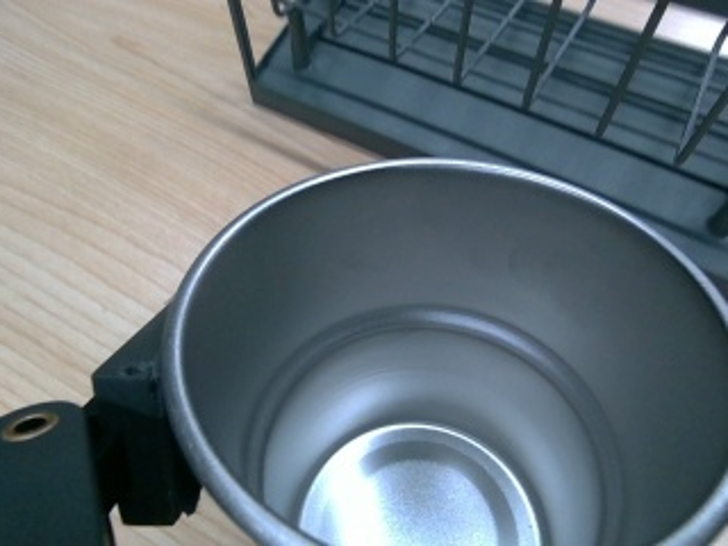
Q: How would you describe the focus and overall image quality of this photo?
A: The image is somewhat soft and grainy, with slight blur across the scene.
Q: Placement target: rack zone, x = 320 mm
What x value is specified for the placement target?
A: 320 mm
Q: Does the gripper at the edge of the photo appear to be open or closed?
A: It cannot be determined clearly
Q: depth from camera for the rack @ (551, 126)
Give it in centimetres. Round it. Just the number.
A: 20
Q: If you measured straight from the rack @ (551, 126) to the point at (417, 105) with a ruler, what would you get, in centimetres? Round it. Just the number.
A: 6
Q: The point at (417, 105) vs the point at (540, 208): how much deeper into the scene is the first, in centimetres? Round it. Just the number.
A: 13
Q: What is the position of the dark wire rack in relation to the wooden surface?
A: The dark wire rack rests on the wooden surface.
